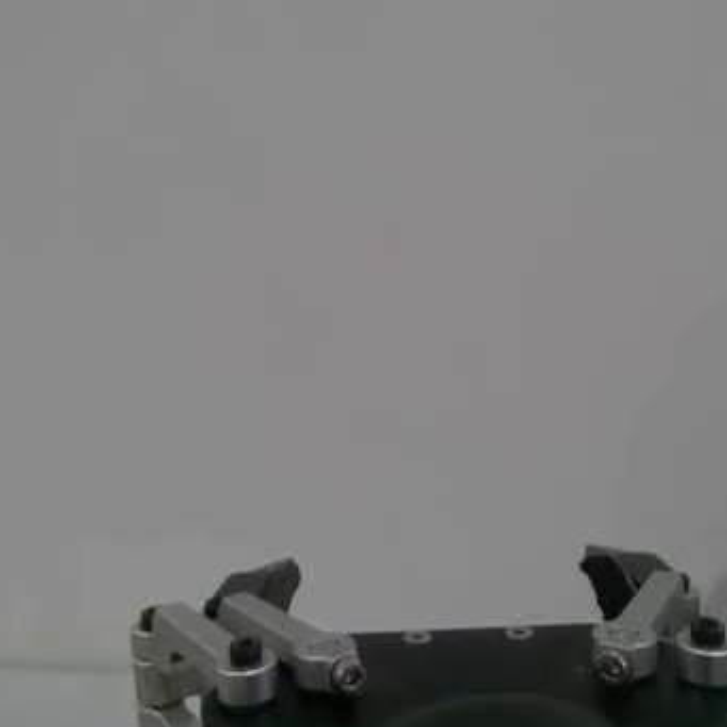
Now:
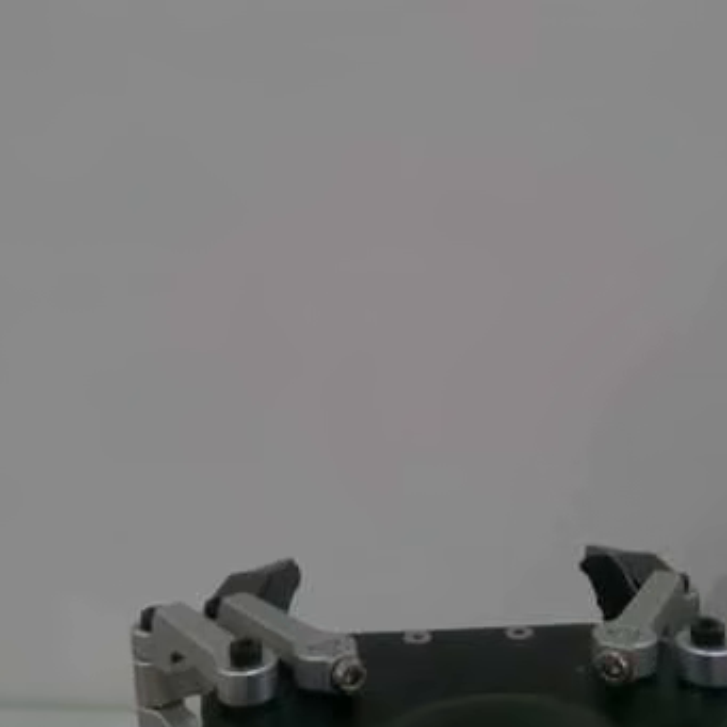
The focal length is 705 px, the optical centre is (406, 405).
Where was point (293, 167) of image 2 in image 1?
[327, 130]
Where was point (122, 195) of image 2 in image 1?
[156, 160]
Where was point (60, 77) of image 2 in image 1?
[93, 42]
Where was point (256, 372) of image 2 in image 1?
[291, 338]
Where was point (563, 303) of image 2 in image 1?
[601, 267]
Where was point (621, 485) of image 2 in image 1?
[658, 450]
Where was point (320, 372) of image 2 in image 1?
[355, 337]
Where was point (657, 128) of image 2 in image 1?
[697, 87]
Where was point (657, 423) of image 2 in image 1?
[695, 388]
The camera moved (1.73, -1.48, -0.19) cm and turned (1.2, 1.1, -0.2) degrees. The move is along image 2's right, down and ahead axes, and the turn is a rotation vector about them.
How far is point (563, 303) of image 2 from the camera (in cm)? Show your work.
Match in image 1: (601, 267)
Lens distortion: small
Corrected for the turn = (601, 267) rotated by (-1.2, -1.1, 0.2) degrees = (586, 284)
Parallax in x = 586 - 563 = 23 px
Pixels from centre = 586 - 406 = 180 px
Depth = (focal length * move right - pixels from centre * move ahead) / parallax = (705 * 1.73 - 180 * (-0.19)) / 23 = (1219.65 - (-34.2)) / 23 = 1253.85 / 23 = 54.5 cm
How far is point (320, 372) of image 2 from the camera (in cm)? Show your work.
Match in image 1: (355, 337)
Lens distortion: small
Corrected for the turn = (355, 337) rotated by (-1.2, -1.1, 0.2) degrees = (342, 352)
Parallax in x = 342 - 320 = 22 px
Pixels from centre = 342 - 406 = -64 px
Depth = (focal length * move right - pixels from centre * move ahead) / parallax = (705 * 1.73 - (-64) * (-0.19)) / 22 = (1219.65 - 12.16) / 22 = 1207.49 / 22 = 54.9 cm
